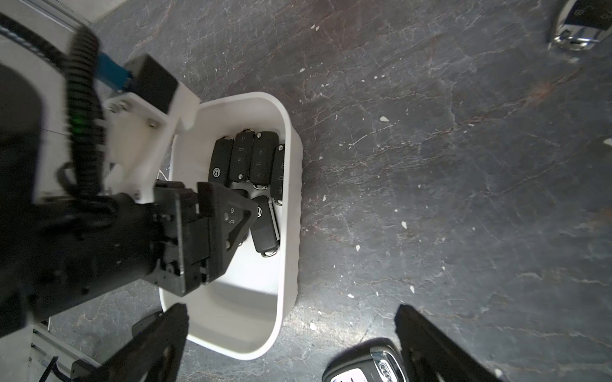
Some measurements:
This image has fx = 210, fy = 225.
1. Does the TCP fall short of the silver-trimmed car key at pixel 364,365 after 7 centimeters along its heading? Yes or no?
no
2. How far does the camera sit from the VW-badged car key at pixel 264,228 in cm?
25.3 centimeters
3. Shift needed to aim at the silver-trimmed car key at pixel 364,365, excluding any forward motion in cm?
6.5 centimeters to the right and 14.0 centimeters down
4. Sideways distance, fingertips to the VW-badged car key at pixel 264,228 in cm?
3.7 centimeters to the left
